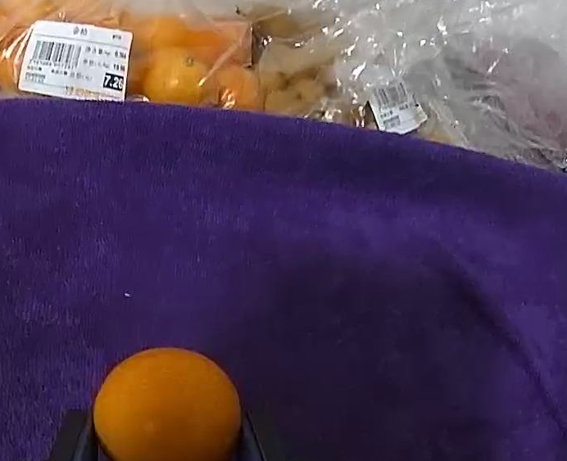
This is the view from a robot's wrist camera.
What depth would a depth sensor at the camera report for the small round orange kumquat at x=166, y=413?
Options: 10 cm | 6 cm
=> 10 cm
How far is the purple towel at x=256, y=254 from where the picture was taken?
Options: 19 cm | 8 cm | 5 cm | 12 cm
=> 19 cm
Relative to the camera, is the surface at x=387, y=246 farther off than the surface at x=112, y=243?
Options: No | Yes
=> Yes
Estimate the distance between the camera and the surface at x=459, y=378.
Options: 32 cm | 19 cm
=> 19 cm
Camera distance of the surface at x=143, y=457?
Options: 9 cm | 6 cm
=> 9 cm
